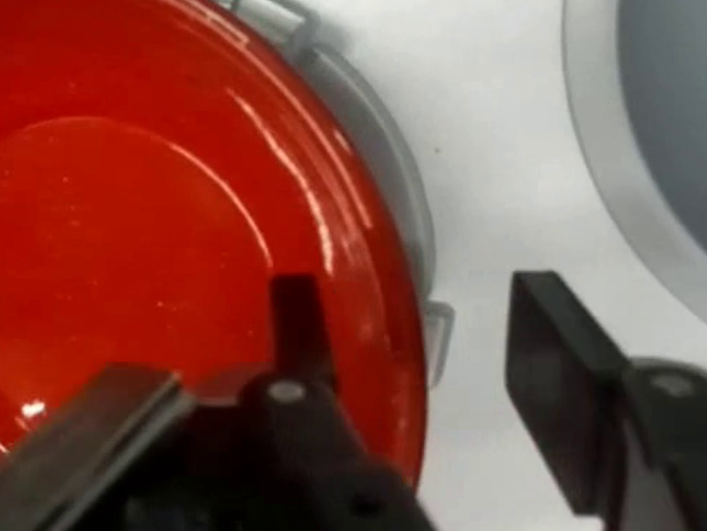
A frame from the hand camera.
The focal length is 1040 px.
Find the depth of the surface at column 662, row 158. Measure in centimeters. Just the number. 24.6
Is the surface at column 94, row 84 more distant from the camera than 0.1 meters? Yep.
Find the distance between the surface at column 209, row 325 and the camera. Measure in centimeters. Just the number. 22.0
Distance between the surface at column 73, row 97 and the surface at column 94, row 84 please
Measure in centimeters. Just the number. 0.7
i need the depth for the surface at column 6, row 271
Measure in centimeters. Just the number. 22.6
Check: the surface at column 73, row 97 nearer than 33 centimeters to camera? Yep.
